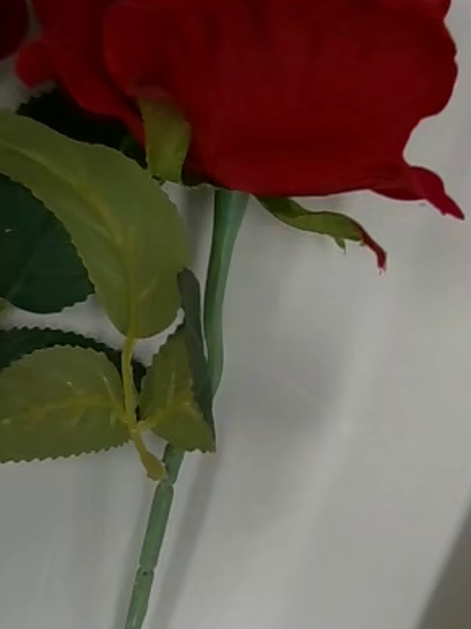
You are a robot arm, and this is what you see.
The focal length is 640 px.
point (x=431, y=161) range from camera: 0.17m
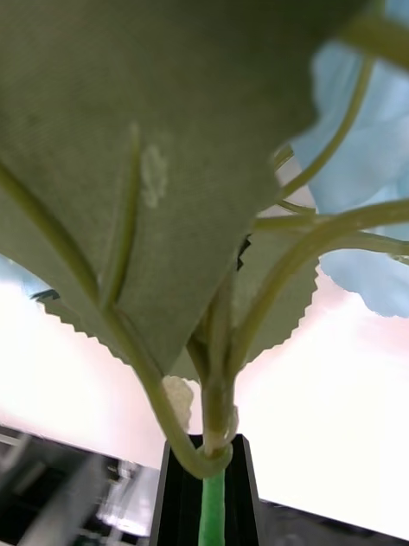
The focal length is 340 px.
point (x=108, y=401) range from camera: 0.29m
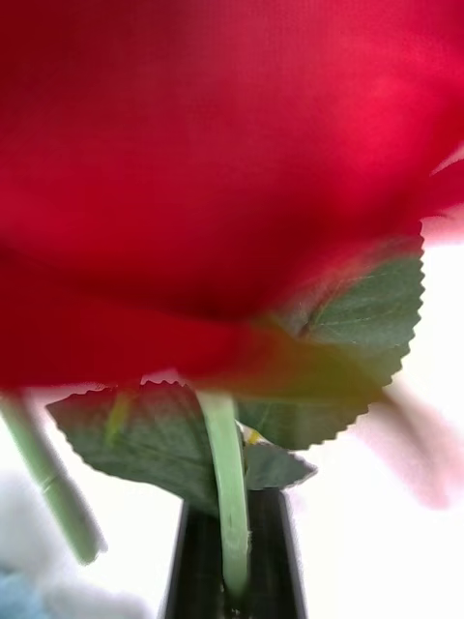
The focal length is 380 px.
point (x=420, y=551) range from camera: 0.12m
